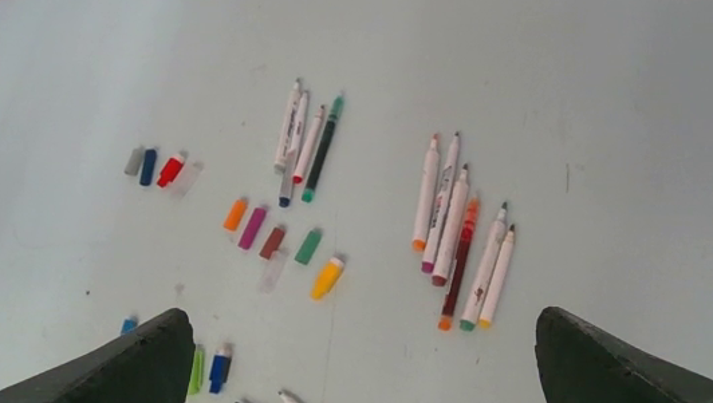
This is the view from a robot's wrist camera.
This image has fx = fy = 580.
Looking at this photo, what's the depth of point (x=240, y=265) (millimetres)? The distance from the camera to point (x=240, y=265) is 550 mm.
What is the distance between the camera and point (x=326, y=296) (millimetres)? The depth of point (x=326, y=296) is 504 mm.
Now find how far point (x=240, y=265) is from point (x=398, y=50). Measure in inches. The real-world distance between point (x=398, y=50) and point (x=240, y=265) is approximately 10.5 in.
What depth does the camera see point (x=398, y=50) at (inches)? Point (x=398, y=50) has a depth from the camera of 23.4 in.
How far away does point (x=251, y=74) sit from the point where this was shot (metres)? The estimated depth of point (x=251, y=74) from the camera is 0.655 m.
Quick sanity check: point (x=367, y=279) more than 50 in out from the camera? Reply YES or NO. NO
